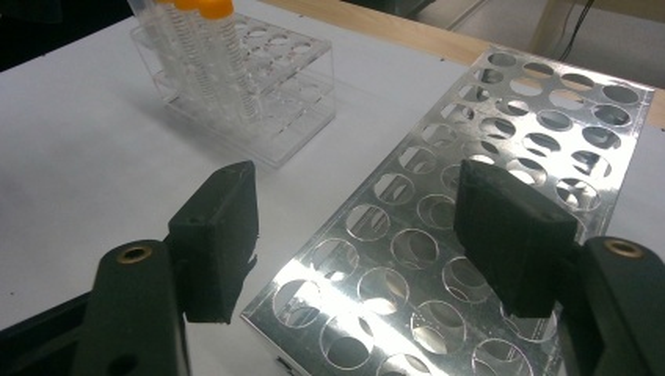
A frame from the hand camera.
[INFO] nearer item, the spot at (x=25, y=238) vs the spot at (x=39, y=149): the spot at (x=25, y=238)
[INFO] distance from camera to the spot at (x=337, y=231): 15.0 centimeters
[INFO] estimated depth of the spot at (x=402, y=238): 14.6 centimeters
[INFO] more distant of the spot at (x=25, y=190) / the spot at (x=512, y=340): the spot at (x=25, y=190)
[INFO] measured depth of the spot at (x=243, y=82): 23.7 centimeters
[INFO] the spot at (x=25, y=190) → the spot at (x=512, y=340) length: 35.0 centimeters
